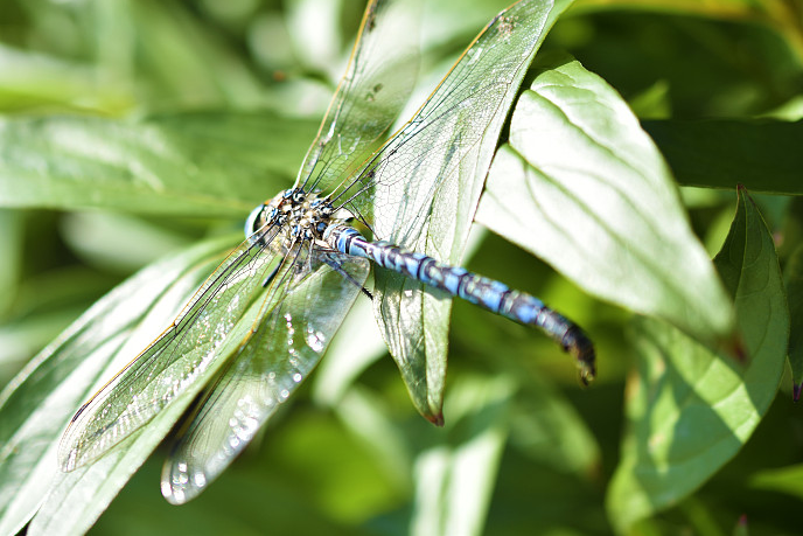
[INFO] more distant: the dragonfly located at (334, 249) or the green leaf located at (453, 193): the dragonfly
